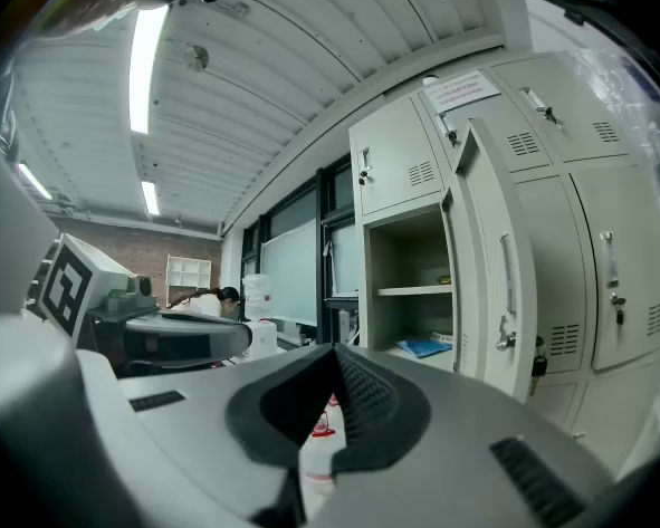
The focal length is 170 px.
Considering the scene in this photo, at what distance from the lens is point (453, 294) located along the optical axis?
0.331 m

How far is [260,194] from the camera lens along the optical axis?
8.177ft

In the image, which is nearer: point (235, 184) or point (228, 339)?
point (228, 339)

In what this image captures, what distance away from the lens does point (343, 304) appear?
4.824ft

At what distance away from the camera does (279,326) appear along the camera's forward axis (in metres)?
2.429

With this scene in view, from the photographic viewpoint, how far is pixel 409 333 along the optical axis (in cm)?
71.1

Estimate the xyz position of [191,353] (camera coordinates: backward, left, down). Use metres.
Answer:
(-0.099, 0.105, 0.068)

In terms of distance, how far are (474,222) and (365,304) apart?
36.3 cm

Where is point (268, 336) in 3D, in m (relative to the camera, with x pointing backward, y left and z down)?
(-1.490, 0.584, 0.689)

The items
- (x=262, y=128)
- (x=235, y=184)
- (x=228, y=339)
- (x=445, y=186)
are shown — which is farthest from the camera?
(x=235, y=184)

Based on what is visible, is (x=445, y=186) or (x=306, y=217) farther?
(x=306, y=217)

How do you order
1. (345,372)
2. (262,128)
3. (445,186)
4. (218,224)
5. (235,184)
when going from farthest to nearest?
(218,224)
(235,184)
(262,128)
(445,186)
(345,372)

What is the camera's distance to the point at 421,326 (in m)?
0.733

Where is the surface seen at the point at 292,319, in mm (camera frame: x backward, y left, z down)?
(-2096, 490, 719)

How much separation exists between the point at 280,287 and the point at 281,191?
1.446 m

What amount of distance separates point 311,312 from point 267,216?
2.123m

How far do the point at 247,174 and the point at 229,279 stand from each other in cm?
221.7

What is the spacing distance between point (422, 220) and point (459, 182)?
0.265 meters

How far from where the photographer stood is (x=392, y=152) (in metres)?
0.476

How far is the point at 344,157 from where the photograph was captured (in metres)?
1.711

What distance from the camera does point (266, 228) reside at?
10.001 ft

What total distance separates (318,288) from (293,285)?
23.42 inches
